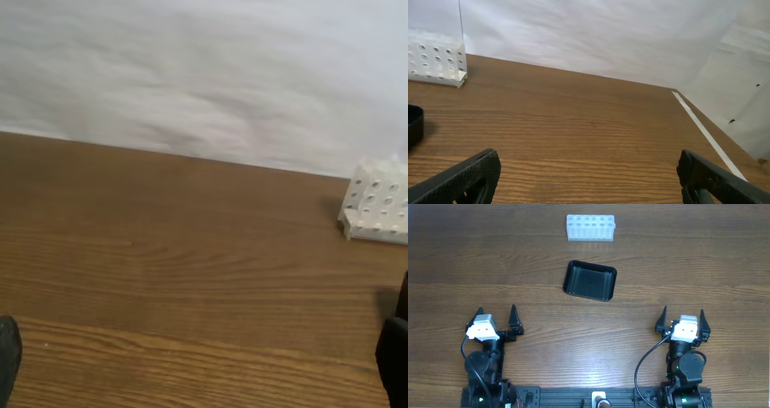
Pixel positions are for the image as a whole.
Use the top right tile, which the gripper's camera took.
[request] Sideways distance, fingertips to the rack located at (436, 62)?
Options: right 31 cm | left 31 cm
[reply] left 31 cm
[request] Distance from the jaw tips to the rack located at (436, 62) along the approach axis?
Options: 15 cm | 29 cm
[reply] 29 cm
